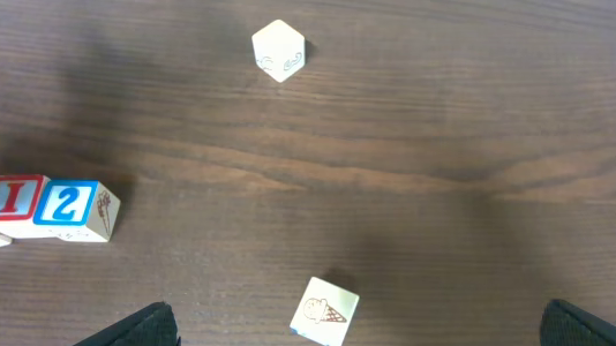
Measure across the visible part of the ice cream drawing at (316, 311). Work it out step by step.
True span ≈ 1.8 cm
Endpoints: (303, 311), (337, 311)
Apparent span = 337 - 303 = 34 px
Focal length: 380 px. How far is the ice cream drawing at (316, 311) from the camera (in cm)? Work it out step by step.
Distance from the camera = focal length × true span / apparent span = 380 × 1.8 / 34 = 20.1 cm
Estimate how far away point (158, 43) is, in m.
0.315
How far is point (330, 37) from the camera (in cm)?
33.8
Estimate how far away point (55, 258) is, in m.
0.234
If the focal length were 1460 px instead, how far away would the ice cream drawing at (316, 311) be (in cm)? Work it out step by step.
Distance from the camera = focal length × true span / apparent span = 1460 × 1.8 / 34 = 77.3 cm
